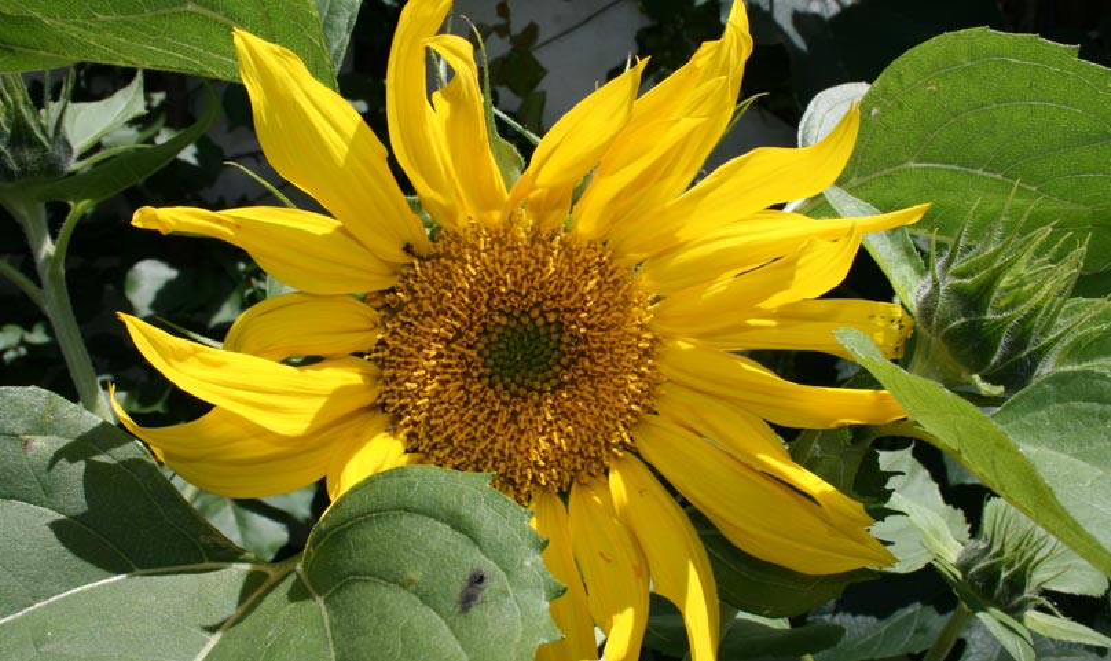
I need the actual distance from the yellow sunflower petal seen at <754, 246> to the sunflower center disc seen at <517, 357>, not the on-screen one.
77 mm.

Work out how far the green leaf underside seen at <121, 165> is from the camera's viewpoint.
540 mm.

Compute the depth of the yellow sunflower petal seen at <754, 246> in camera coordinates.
471 mm.

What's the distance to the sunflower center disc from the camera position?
508 mm.

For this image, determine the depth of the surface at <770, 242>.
471 mm.

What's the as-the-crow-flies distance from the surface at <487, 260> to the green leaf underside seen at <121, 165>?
121 mm.

